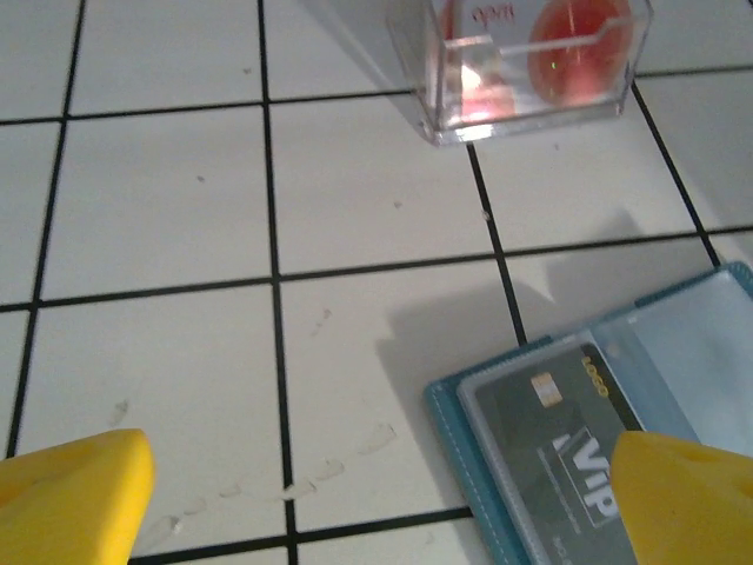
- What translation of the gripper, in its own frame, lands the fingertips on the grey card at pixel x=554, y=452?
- 6.3 centimeters right, then 5.6 centimeters down, then 5.4 centimeters forward
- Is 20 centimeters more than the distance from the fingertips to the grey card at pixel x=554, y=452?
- Yes
